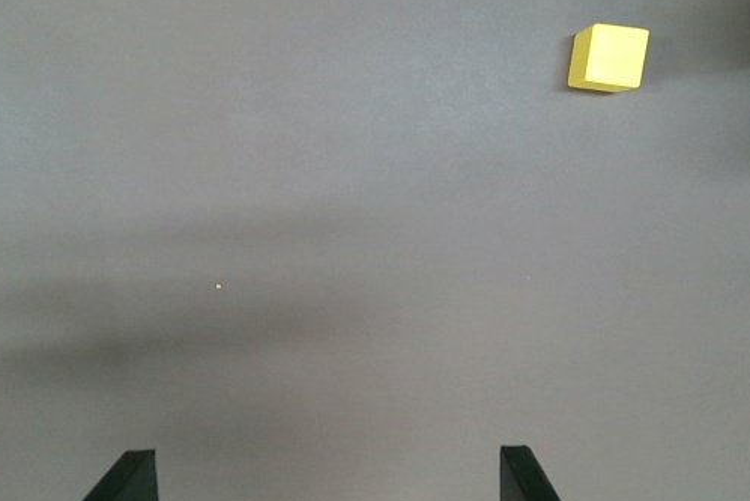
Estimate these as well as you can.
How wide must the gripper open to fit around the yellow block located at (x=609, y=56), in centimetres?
My estimate is 6.2 cm.
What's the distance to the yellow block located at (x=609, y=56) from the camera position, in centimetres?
Roughly 50.4 cm.
